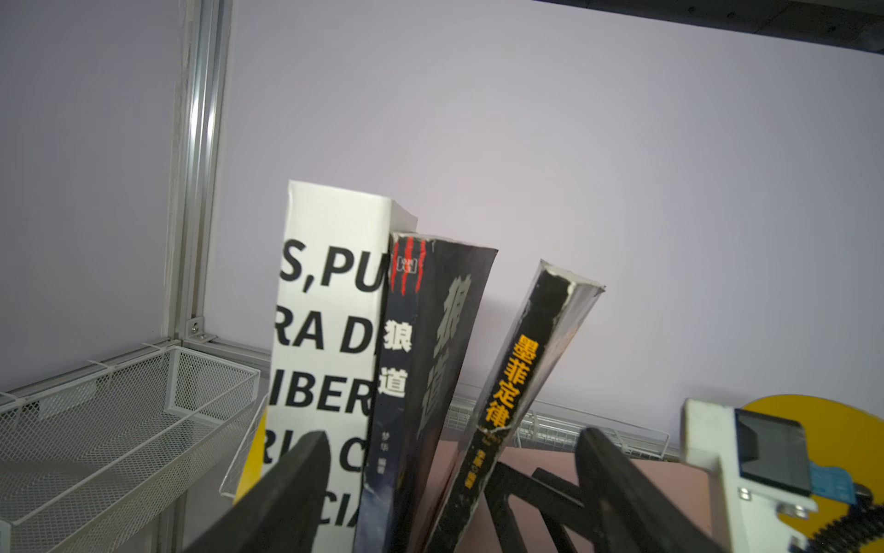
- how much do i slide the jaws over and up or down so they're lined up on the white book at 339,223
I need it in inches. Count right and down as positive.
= [-1.6, -2.0]
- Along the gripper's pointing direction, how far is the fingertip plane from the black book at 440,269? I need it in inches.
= 2.4
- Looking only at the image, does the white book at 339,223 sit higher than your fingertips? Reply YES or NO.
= YES
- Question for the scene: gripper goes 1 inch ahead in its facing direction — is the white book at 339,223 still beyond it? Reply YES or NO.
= YES
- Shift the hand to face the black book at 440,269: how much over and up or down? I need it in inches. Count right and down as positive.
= [+0.0, -1.1]
